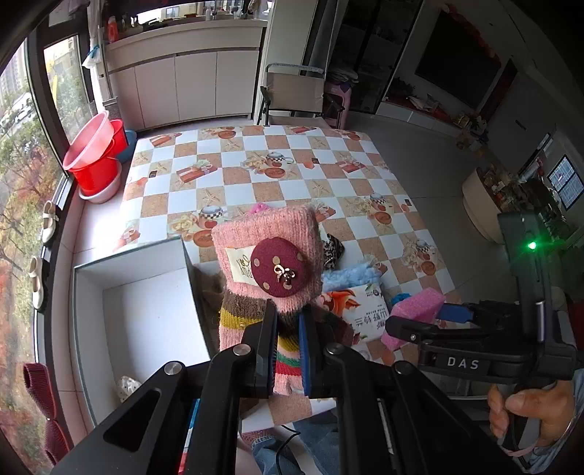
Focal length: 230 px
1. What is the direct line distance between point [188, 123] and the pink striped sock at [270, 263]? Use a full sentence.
Measured in 3D, the distance from point [188, 123] to the pink striped sock at [270, 263] is 1895 mm.
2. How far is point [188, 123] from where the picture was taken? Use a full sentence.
From the viewpoint of this photo, point [188, 123] is 1486 mm away.
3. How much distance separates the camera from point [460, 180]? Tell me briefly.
The photo places point [460, 180] at a depth of 1885 mm.
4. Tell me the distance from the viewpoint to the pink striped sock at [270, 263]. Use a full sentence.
The depth of the pink striped sock at [270, 263] is 99 mm.
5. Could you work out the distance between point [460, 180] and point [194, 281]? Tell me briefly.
As the crow flies, point [460, 180] to point [194, 281] is 2742 mm.
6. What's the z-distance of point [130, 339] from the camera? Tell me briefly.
The range from the camera to point [130, 339] is 293 mm.
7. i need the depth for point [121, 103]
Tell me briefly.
The range from the camera to point [121, 103] is 1018 mm.
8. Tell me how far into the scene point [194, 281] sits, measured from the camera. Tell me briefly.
Point [194, 281] is at a depth of 340 mm.
